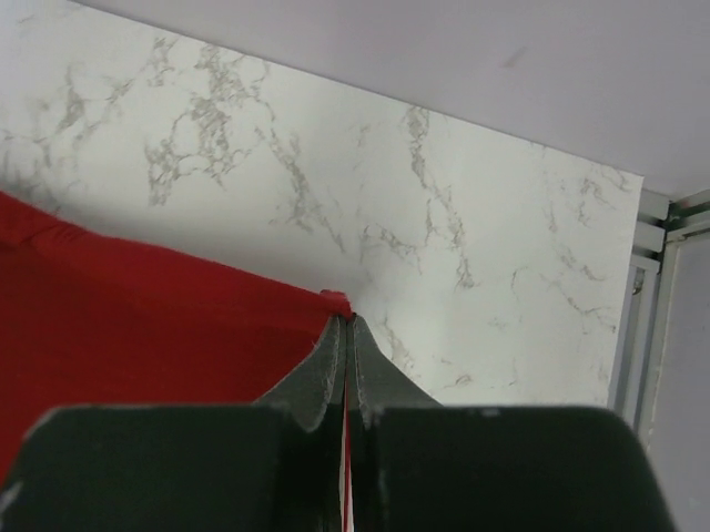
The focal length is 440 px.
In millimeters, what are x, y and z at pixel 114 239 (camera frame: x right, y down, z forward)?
(-163, -19, 295)

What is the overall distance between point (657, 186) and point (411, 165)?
0.217 metres

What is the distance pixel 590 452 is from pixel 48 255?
1.111ft

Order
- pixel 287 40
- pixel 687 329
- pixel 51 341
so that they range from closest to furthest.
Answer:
pixel 51 341 → pixel 287 40 → pixel 687 329

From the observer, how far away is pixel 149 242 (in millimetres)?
311

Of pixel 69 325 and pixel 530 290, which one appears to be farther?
pixel 530 290

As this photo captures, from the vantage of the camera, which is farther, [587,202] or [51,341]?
[587,202]

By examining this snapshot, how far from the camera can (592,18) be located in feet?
0.752

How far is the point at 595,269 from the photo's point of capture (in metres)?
0.341

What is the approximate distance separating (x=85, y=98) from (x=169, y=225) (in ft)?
0.387

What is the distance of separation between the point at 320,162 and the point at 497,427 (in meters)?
0.315

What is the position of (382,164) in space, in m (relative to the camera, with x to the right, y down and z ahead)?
(0.023, -0.080, 0.337)

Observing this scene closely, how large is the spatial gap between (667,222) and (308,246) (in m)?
0.314

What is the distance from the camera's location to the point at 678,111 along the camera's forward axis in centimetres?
27.8

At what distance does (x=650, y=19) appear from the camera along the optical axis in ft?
0.725

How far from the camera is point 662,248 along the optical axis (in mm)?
376

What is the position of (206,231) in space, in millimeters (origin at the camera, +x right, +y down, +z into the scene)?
(-107, -26, 316)

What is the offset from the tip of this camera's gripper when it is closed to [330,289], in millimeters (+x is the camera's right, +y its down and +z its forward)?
(-15, -4, 170)

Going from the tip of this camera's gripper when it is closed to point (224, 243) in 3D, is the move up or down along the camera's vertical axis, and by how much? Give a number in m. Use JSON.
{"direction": "up", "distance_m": 0.038}

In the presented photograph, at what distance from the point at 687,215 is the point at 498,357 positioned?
0.702 feet

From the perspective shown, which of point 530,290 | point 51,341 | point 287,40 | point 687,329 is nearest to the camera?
point 51,341

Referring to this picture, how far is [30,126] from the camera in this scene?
1.034 ft

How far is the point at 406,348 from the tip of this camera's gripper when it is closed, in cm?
17.7

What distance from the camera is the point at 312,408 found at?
0.076 metres

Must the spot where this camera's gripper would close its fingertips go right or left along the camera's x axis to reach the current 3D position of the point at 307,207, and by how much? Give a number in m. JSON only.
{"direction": "left", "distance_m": 0.032}

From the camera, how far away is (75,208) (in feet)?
1.015

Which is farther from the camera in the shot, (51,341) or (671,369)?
(671,369)
